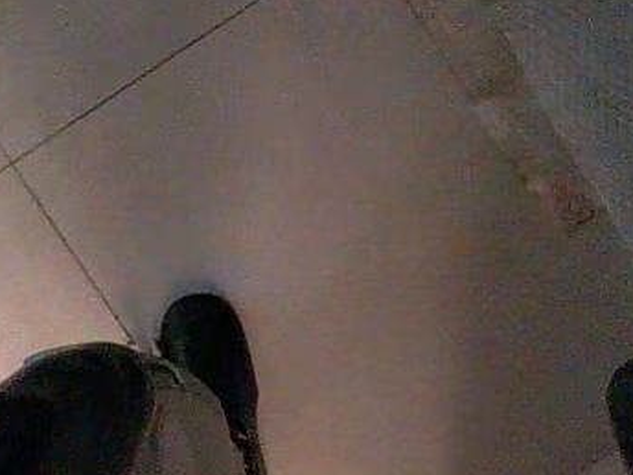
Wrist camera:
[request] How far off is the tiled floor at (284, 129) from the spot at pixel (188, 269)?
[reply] 134 millimetres
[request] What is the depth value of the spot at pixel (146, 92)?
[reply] 592 millimetres
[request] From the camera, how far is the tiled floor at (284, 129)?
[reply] 598 millimetres
